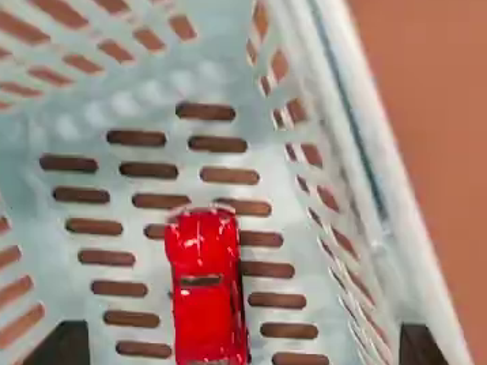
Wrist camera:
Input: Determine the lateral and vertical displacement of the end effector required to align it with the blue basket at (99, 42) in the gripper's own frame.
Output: 8.3 centimeters to the left, 9.5 centimeters up.
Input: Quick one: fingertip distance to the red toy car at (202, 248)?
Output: 15.5 centimeters.
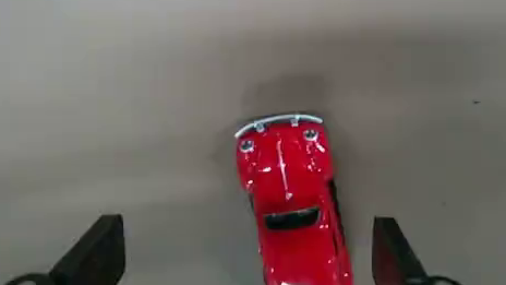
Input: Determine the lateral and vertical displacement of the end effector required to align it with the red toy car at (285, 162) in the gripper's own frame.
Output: 1.3 centimeters to the right, 1.0 centimeters up.
